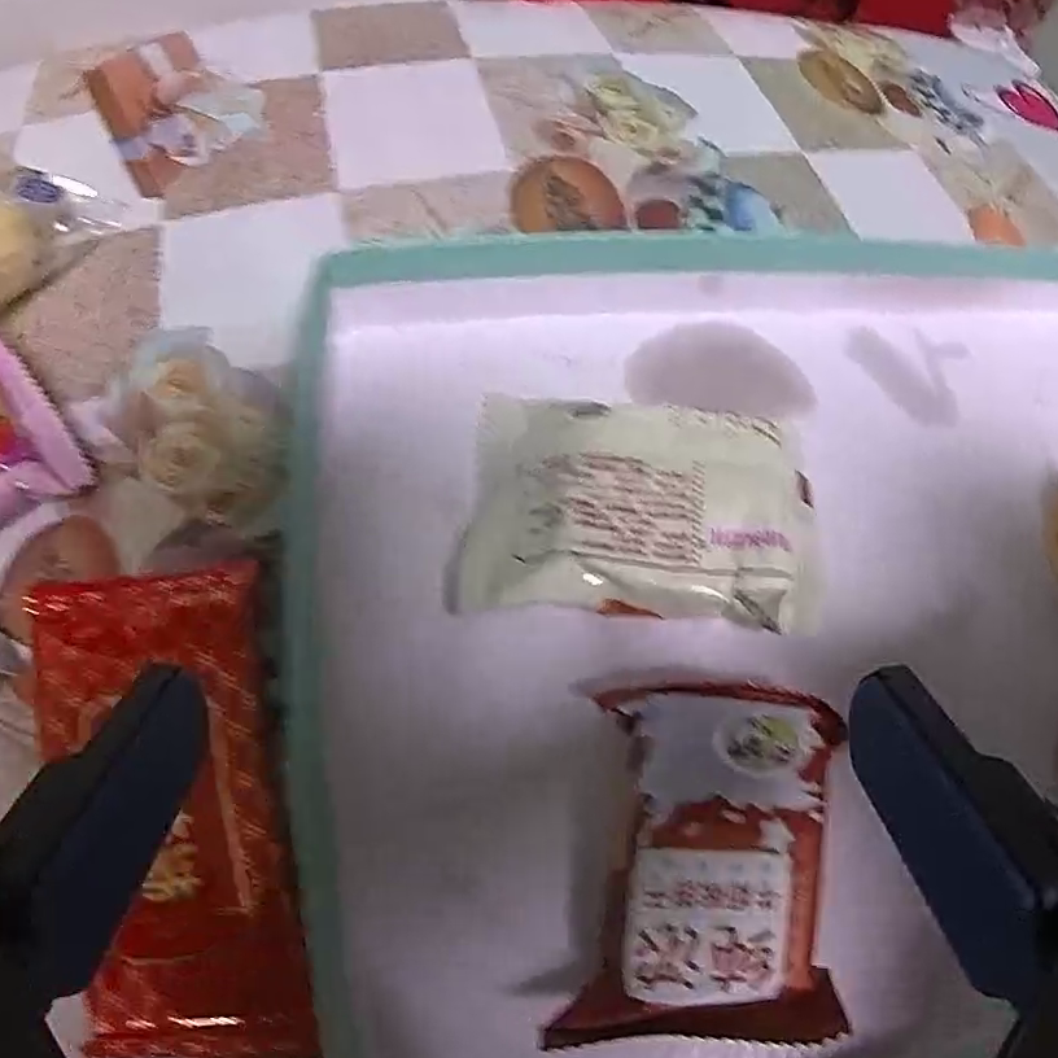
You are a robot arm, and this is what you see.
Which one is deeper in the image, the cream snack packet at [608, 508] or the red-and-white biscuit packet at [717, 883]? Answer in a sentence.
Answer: Out of the red-and-white biscuit packet at [717, 883] and the cream snack packet at [608, 508], the one further from the camera is the cream snack packet.
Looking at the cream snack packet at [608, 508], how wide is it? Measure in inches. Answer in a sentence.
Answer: To grasp the cream snack packet at [608, 508], the gripper must open about 2.0 in.
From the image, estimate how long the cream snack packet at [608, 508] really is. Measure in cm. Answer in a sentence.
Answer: Physically, the cream snack packet at [608, 508] is about 8.4 cm in length.
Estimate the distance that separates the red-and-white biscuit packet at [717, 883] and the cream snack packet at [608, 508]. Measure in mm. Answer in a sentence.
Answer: The real-world distance between the red-and-white biscuit packet at [717, 883] and the cream snack packet at [608, 508] is approximately 88 mm.
